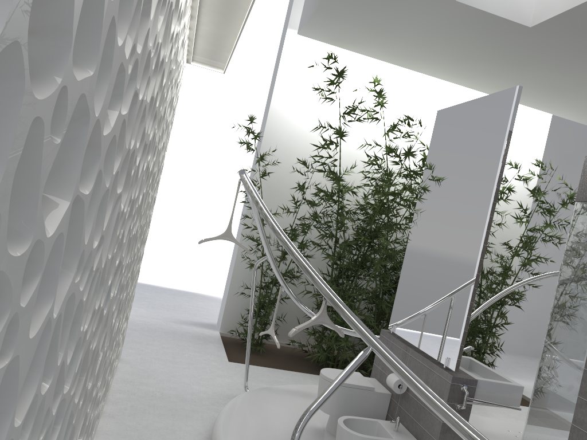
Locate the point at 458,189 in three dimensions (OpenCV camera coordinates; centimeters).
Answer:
(126, -23, 387)

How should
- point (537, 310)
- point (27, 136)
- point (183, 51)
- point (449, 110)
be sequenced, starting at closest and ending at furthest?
point (27, 136) → point (183, 51) → point (449, 110) → point (537, 310)

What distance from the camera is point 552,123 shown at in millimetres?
10743

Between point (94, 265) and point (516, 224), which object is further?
point (516, 224)

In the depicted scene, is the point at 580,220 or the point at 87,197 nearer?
the point at 87,197

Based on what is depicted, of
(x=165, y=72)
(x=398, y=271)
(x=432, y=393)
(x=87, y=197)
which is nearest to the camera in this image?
(x=87, y=197)

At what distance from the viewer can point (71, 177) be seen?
900 millimetres

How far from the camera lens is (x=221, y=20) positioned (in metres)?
3.93

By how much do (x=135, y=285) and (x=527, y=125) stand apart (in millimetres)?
6497

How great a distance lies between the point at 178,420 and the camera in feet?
13.4

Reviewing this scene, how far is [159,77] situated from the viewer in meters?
2.28

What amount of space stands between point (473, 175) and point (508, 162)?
13.8 ft

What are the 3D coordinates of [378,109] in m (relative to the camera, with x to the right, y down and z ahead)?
(1.26, -1.63, 7.50)

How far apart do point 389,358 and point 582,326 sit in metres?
3.13

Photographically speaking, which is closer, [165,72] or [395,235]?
[165,72]

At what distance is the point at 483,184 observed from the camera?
11.7 ft

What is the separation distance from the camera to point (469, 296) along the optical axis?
3.45 meters

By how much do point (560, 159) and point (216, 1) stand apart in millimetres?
9568

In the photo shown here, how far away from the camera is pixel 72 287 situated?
3.69ft

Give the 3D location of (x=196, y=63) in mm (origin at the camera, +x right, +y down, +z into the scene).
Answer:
(-1005, -1615, 5256)

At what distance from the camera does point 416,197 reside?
22.3 ft

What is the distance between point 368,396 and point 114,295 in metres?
2.38

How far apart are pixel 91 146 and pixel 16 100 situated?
1.87 feet
